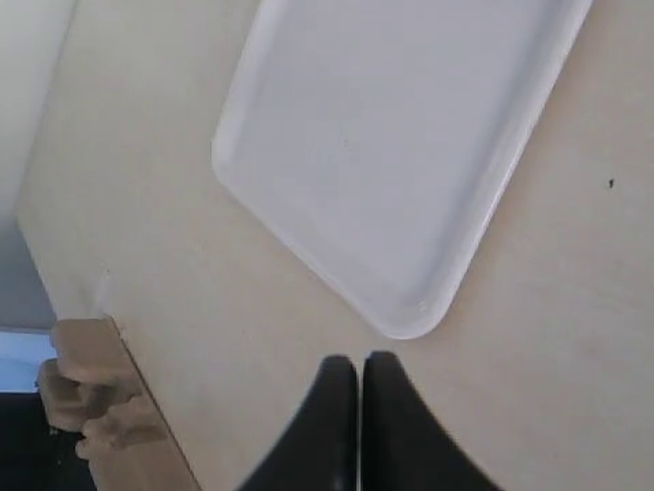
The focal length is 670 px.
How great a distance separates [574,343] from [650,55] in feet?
0.36

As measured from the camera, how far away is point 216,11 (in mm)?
553

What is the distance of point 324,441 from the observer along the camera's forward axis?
3.44 inches

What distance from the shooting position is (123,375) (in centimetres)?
53.8

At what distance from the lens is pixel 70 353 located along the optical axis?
0.54m

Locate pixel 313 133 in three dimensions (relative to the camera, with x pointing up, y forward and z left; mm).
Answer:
(68, 407, 8)

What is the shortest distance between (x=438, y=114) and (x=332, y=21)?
0.411ft

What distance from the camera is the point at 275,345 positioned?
40.1cm

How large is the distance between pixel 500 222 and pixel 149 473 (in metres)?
0.30

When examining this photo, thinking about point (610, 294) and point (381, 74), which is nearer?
point (610, 294)

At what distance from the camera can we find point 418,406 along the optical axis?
96mm

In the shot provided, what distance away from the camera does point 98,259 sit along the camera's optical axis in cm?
65.5

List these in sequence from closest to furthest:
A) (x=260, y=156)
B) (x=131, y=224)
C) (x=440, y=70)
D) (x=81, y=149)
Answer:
(x=440, y=70) < (x=260, y=156) < (x=131, y=224) < (x=81, y=149)

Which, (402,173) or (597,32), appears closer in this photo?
(597,32)

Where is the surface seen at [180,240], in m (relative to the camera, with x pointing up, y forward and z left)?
(0.004, 0.525, 0.112)

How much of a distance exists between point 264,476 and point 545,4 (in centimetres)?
26.2

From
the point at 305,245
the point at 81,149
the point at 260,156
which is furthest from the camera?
the point at 81,149

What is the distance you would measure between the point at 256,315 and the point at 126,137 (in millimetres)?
318

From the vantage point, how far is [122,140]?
66.6cm

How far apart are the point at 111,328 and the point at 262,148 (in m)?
0.24

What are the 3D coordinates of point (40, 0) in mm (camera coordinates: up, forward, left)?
(307, 859, 358)

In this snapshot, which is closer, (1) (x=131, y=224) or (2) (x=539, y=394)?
(2) (x=539, y=394)

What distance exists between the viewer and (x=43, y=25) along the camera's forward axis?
874 millimetres
